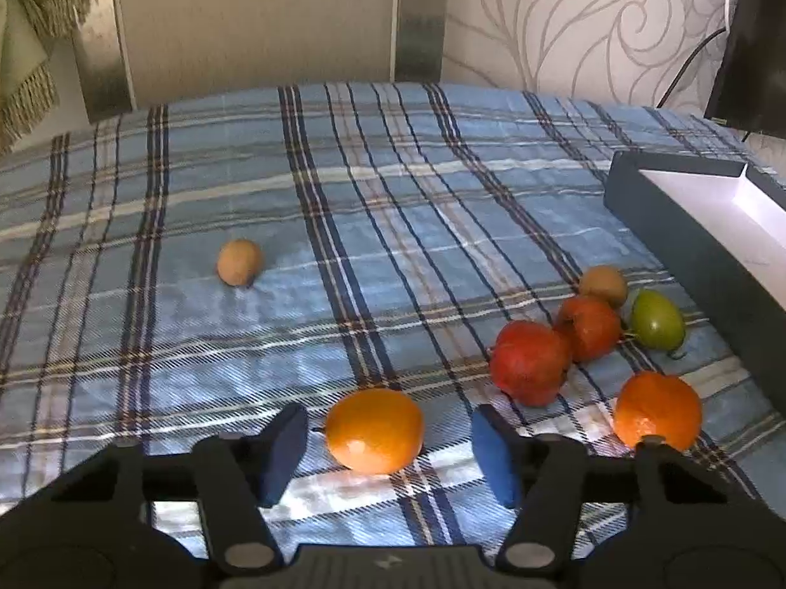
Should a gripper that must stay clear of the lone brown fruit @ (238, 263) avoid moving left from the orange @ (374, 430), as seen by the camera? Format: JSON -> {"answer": "yes"}
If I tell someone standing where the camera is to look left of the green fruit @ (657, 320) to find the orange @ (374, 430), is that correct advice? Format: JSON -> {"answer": "yes"}
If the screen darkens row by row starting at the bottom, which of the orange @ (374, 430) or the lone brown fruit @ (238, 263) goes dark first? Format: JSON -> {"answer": "the orange"}
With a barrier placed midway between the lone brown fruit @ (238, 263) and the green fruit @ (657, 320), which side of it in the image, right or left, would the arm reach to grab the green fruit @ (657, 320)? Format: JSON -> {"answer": "right"}
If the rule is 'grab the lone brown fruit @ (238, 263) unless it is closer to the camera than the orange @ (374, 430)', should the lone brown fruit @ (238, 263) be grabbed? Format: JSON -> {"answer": "yes"}
